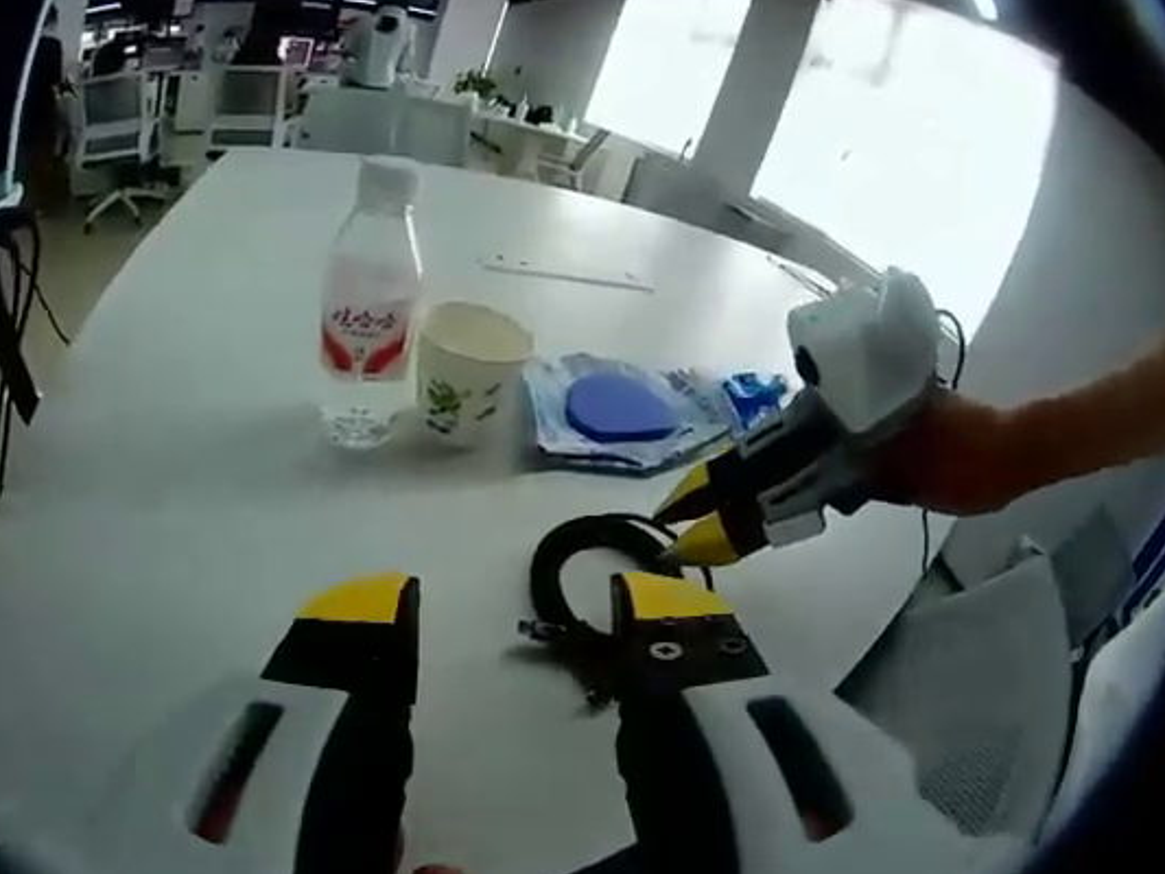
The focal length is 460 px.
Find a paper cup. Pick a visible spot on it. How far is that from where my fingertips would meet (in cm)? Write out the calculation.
Where the fingertips would meet: at (507, 554), depth ≈ 12.4 cm
Paper cup: at (462, 414), depth ≈ 28.6 cm
Ahead = object depth - fingertip depth = 28.6 - 12.4 = 16.2 cm
Right of the fingertips ≈ -3.1 cm
Down from the fingertips ≈ -2.7 cm
Distance = √(ahead² + right² + down²) = √(16.2² + (-3.1)² + (-2.7)²) = 16.7 cm
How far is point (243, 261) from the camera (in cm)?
43.0
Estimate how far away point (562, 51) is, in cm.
454.6
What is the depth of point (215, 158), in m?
1.953
